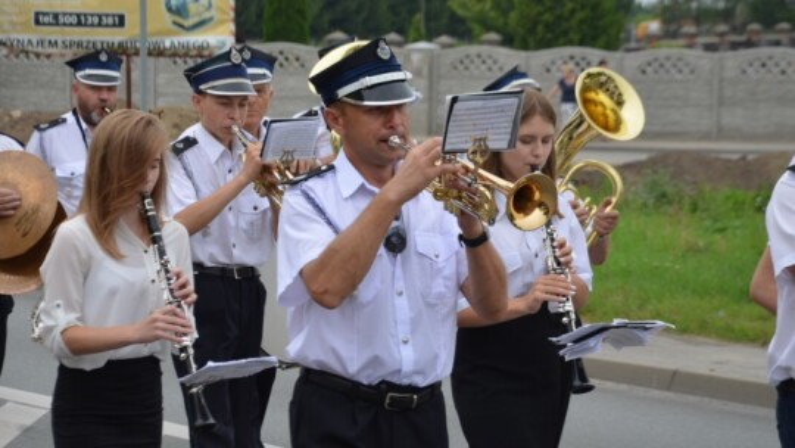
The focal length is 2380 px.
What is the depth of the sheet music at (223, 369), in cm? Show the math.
Edge pixels: (179, 379), (278, 359)
True size ≈ 29.4 cm
Size in the image = sqrt((278 - 179)^2 + (379 - 359)^2) = 101 px
Distance = focal length * true size / size in the image = 2380 * 29.4 / 101 = 692.8 cm
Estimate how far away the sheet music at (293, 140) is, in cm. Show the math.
Edge pixels: (262, 139), (318, 139)
True size ≈ 23.0 cm
Size in the image = 318 - 262 = 56 px
Distance = focal length * true size / size in the image = 2380 * 23.0 / 56 = 977.5 cm
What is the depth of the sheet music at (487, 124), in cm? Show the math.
Edge pixels: (445, 122), (519, 122)
True size ≈ 19.3 cm
Size in the image = 519 - 445 = 74 px
Distance = focal length * true size / size in the image = 2380 * 19.3 / 74 = 620.7 cm
